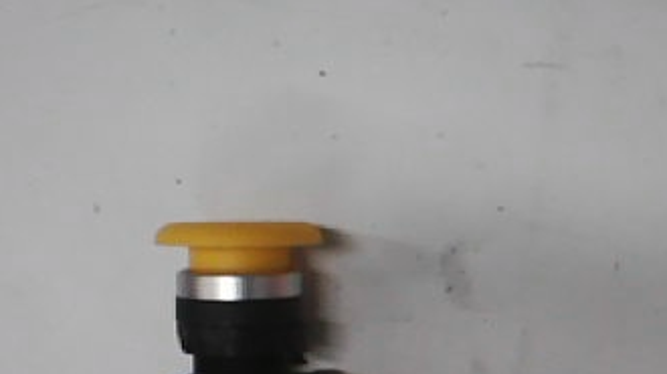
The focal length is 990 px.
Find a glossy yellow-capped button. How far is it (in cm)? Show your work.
Location: (223, 247)
Endpoints: (239, 223), (239, 273)
Size in pixels = 273 - 223 = 50 px
Real size ≈ 1.2 cm
Distance from the camera = focal length · real size / size in pixels = 990 · 1.2 / 50 = 23.8 cm
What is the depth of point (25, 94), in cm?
26.0
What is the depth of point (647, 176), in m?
0.24
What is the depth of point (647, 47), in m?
0.24
